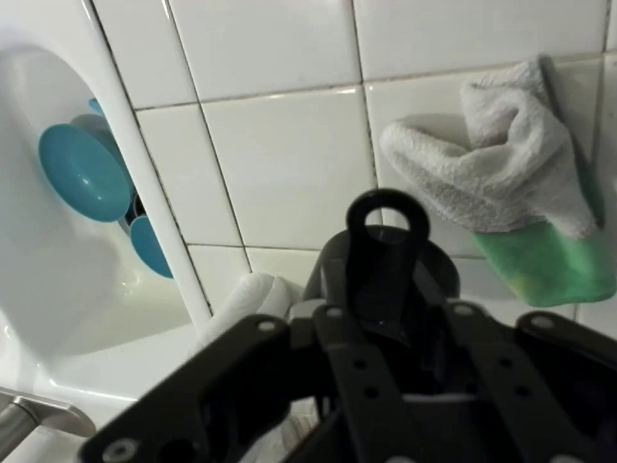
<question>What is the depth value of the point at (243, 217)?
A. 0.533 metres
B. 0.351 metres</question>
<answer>B.</answer>
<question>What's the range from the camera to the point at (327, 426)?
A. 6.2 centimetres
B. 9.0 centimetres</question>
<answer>B.</answer>
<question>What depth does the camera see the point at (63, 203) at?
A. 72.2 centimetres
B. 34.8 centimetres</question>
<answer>A.</answer>
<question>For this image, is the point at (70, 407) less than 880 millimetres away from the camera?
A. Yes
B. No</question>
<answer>A.</answer>
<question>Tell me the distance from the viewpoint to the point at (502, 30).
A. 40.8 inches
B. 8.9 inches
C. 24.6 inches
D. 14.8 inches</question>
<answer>B.</answer>
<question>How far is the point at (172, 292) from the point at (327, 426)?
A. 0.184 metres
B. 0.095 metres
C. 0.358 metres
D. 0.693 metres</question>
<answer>D.</answer>
